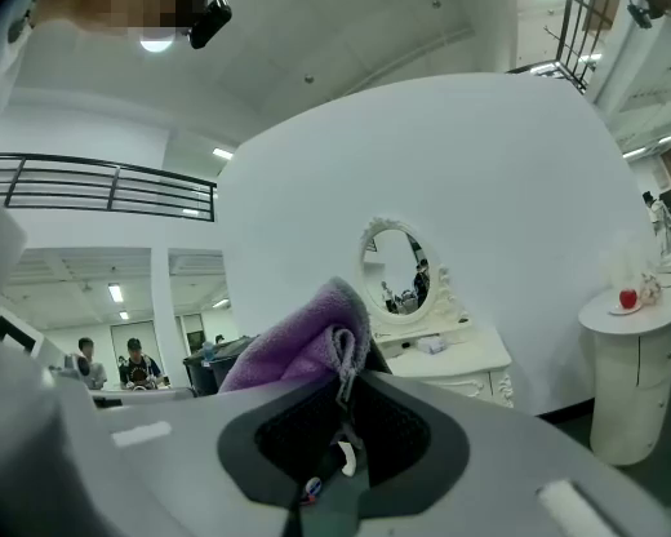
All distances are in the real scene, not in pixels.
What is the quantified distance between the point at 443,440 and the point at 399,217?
1.27 meters

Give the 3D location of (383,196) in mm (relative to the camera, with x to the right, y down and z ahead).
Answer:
(323, -489, 1263)

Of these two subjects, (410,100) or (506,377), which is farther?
(410,100)

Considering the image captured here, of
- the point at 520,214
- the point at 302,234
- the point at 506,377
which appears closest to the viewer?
the point at 506,377

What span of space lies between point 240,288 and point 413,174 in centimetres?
229.2

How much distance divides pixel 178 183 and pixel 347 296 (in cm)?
401.9

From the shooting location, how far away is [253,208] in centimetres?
223.5

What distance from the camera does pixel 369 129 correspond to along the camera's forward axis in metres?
1.34

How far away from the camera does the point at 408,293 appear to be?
3.951 feet

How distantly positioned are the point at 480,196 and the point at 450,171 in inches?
9.54

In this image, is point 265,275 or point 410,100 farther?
point 265,275

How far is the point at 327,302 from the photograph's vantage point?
110mm

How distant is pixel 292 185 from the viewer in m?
1.82

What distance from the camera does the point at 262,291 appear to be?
208.2 centimetres

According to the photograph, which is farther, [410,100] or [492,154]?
[410,100]

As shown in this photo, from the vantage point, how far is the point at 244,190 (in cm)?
241.2

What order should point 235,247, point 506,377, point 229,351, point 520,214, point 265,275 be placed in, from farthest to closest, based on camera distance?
point 235,247 > point 265,275 > point 229,351 > point 520,214 > point 506,377

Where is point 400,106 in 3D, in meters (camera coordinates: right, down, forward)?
(0.467, -1.232, 1.194)

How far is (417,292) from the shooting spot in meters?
1.17

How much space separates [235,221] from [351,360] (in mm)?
2868

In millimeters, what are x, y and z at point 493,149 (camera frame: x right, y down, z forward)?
(923, -730, 855)

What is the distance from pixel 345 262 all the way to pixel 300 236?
537 millimetres

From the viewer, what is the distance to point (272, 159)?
6.736 ft
